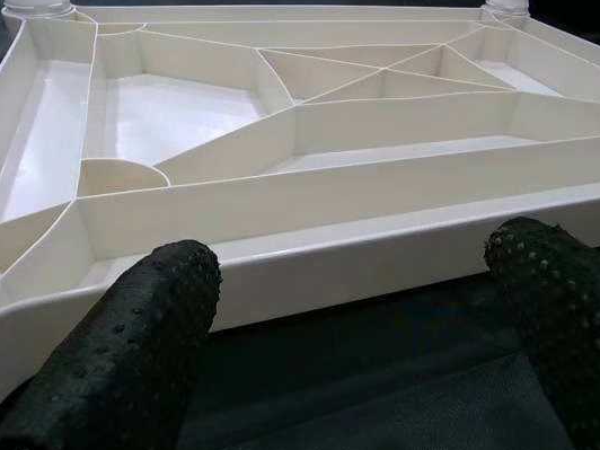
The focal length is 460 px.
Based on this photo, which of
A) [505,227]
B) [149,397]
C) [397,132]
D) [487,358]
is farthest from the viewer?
[397,132]

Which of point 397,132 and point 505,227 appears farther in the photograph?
point 397,132

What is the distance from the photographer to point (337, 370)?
0.525ft

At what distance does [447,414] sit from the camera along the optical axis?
0.486 feet

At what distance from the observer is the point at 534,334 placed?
8.1 cm

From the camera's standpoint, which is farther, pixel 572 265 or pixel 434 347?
pixel 434 347

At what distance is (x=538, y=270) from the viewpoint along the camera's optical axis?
80 millimetres

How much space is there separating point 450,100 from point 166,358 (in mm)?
253

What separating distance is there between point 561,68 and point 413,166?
0.862 ft

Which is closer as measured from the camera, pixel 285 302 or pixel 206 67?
pixel 285 302

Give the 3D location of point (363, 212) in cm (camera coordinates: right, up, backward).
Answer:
(3.0, 0.6, -21.3)

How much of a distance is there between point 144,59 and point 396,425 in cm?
30.9

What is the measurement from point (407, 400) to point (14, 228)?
138 mm

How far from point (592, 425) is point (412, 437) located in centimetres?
8.4

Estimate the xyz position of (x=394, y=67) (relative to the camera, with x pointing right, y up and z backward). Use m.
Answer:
(0.068, 0.115, -0.327)

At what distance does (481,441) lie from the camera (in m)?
0.142

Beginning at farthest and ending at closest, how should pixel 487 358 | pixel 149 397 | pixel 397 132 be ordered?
pixel 397 132 → pixel 487 358 → pixel 149 397

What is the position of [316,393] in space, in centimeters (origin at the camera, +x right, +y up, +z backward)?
(0.6, -5.5, -15.3)

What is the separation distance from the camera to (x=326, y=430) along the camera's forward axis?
0.143 m

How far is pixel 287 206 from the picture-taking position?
7.76 inches

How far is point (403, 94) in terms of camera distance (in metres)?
0.309

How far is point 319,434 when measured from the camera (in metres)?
0.142

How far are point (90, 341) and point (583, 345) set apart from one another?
2.83 inches
